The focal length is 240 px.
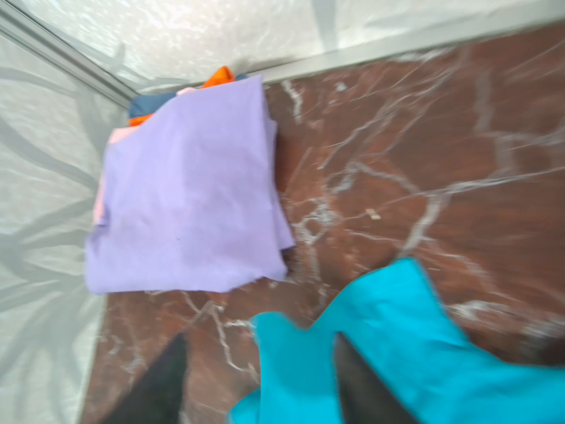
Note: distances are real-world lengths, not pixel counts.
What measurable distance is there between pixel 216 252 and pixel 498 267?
0.229 meters

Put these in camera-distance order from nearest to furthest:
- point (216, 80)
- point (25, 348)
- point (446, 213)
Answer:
point (446, 213) < point (216, 80) < point (25, 348)

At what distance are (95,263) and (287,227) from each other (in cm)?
22.1

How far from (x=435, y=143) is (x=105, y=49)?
469 millimetres

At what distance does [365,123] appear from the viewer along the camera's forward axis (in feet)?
0.851

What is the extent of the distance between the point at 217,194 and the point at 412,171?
186 mm

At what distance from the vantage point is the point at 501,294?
194 mm

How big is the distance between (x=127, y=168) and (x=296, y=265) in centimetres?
22.9

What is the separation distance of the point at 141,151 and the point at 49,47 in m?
0.270

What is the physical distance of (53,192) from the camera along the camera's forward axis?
0.360m

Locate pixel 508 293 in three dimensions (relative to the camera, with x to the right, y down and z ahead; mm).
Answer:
(165, 56, 193)

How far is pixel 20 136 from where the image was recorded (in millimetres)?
320

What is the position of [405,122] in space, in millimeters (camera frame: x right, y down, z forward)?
(118, -82, 245)

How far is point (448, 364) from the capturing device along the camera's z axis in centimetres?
19.3

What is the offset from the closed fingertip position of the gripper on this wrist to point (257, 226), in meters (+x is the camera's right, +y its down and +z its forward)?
(-0.016, -0.037, 0.152)

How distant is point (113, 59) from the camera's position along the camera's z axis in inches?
14.34

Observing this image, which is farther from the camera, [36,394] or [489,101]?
[36,394]

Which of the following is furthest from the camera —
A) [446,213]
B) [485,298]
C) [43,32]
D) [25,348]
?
[25,348]

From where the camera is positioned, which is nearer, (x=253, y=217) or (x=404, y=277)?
(x=404, y=277)

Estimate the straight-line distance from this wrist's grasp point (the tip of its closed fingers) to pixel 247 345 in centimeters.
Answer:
19.2

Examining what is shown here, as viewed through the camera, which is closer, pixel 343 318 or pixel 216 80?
pixel 343 318

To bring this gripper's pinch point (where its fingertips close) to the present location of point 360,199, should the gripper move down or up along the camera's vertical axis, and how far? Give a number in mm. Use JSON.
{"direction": "up", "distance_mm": 62}

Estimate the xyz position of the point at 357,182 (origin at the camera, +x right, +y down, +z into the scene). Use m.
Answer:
(0.075, -0.028, 0.250)

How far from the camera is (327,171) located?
10.45 inches

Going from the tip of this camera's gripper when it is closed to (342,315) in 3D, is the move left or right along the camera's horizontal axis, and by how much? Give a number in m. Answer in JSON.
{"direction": "right", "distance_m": 0.064}

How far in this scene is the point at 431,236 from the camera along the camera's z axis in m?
0.218

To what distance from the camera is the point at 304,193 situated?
0.271 metres
